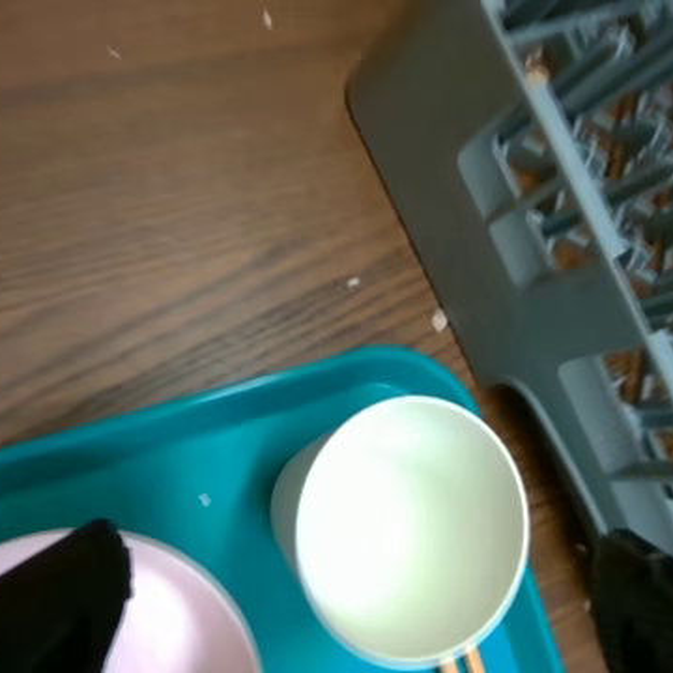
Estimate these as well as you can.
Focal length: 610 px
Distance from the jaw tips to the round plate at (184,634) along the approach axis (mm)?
67 mm
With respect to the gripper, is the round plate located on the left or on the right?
left
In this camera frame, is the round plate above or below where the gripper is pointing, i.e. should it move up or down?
down
